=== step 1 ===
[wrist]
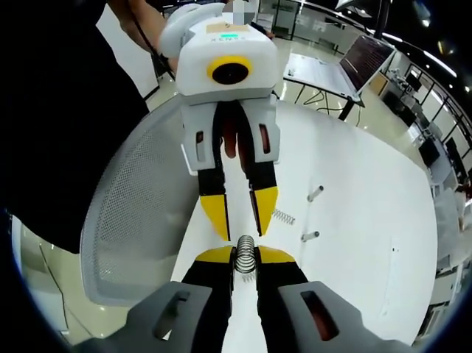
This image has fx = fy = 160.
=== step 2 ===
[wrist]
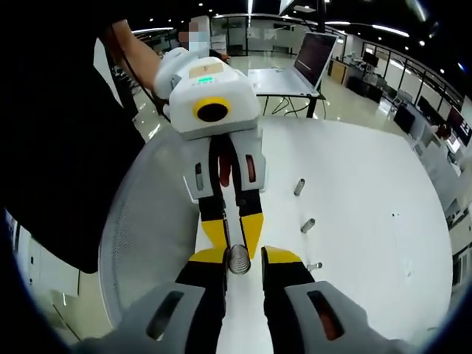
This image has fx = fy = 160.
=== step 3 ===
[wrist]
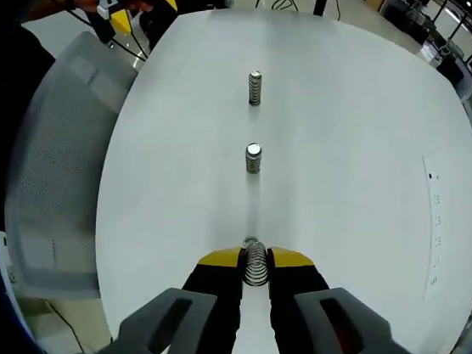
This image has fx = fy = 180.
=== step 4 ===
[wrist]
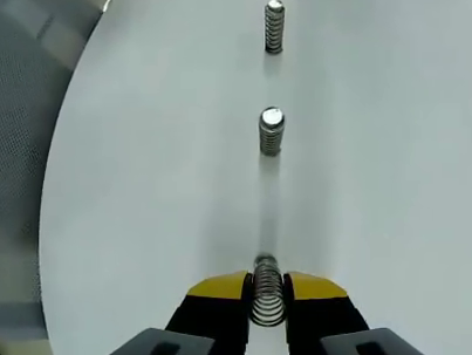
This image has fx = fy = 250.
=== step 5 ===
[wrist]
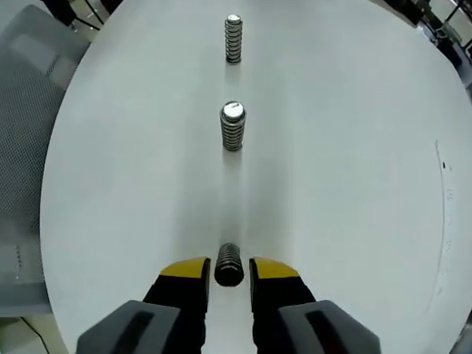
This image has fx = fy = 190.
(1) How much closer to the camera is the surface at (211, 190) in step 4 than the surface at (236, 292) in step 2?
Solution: 5.9 cm
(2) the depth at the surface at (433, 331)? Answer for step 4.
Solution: 14.0 cm
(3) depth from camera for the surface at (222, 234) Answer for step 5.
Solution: 14.8 cm
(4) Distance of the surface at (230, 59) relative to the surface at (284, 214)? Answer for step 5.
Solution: 16.0 cm
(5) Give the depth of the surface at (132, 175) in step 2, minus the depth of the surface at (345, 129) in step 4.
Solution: 6.4 cm
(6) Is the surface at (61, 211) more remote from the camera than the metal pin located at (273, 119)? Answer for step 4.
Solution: yes
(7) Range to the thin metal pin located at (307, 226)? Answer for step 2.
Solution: 28.8 cm
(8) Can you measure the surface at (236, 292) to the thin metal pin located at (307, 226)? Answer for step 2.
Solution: 19.6 cm
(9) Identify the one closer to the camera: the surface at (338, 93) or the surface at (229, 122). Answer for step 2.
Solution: the surface at (229, 122)
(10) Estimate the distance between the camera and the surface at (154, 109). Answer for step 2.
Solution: 241.7 cm
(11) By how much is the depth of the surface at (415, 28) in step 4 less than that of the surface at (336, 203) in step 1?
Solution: 13.5 cm
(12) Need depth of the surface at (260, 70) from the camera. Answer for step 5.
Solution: 17.9 cm
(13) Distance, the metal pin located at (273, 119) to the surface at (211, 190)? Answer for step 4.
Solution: 8.0 cm
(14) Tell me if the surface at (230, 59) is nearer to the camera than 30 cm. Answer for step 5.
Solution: yes
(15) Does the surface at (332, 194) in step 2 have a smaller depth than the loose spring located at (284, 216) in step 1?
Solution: no
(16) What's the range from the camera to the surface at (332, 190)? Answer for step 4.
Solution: 18.0 cm
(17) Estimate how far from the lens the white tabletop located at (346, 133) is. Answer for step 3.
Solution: 22.1 cm
